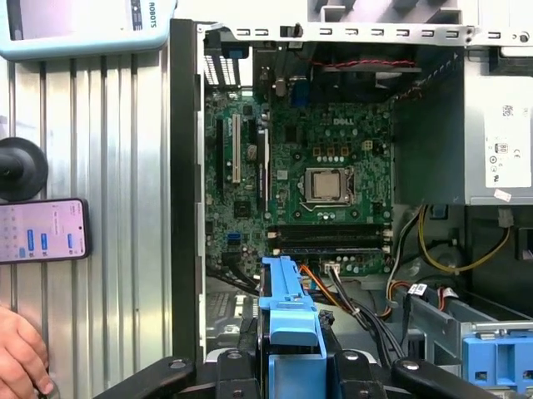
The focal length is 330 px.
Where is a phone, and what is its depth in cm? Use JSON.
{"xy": [47, 230], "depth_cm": 41.9}
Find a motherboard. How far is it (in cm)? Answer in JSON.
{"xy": [298, 182], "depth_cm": 42.8}
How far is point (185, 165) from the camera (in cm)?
26.7
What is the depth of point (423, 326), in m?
0.352
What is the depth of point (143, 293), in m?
0.435
